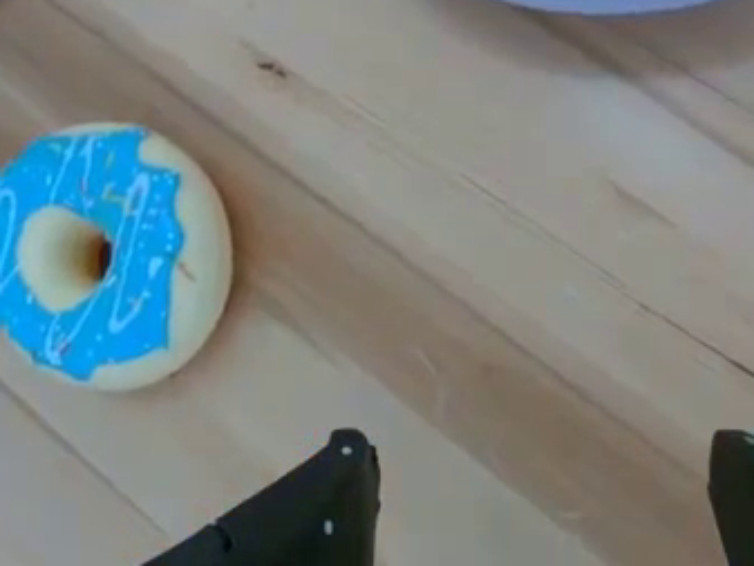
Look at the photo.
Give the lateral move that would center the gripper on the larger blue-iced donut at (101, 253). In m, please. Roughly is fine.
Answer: Left 0.13 m.
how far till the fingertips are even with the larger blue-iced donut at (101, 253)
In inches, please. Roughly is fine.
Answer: Around 5 in.
